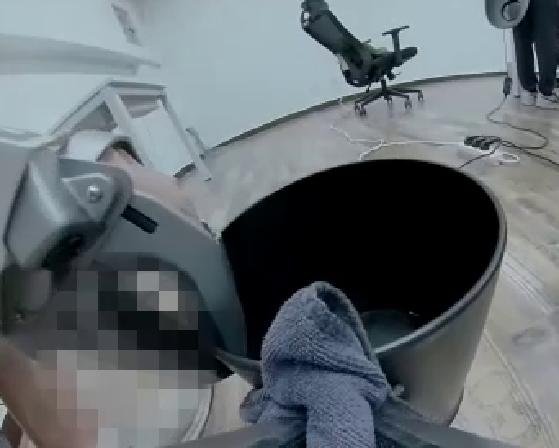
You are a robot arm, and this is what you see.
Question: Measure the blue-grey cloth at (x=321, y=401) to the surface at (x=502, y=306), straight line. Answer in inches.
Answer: It comes to 15.3 in.

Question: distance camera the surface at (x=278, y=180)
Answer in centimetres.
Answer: Approximately 125.0 cm.

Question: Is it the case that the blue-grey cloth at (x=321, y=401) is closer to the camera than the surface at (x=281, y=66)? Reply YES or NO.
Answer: YES

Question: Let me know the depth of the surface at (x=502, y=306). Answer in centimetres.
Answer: About 26.8 cm from the camera.

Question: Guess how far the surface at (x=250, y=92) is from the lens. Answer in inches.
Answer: Estimated at 128.9 in.

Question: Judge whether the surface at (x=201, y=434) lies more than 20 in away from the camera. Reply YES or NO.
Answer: NO

